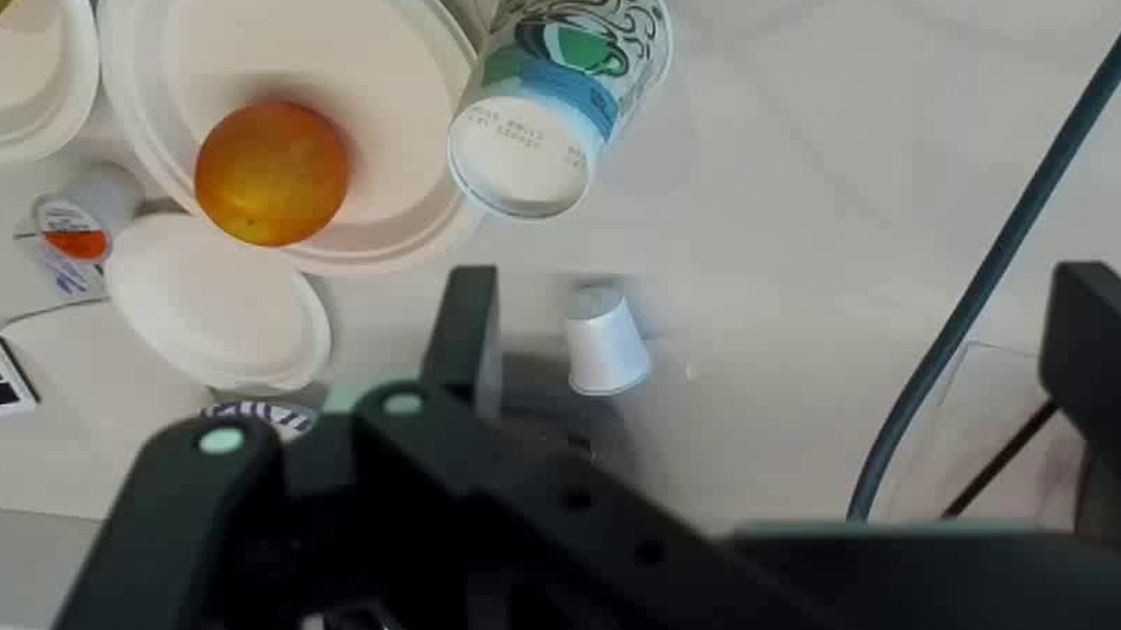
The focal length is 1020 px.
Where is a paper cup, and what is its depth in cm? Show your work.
Location: (575, 53)
Edges: (481, 55), (633, 115)
Size in pixels = √((633 − 481)² + (115 − 55)²) = 163 px
True size ≈ 6.8 cm
Depth = focal length × true size ÷ size in pixels = 1020 × 6.8 ÷ 163 = 42.6 cm
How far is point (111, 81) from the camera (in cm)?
56.5
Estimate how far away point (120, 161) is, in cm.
61.3
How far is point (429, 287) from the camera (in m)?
0.617
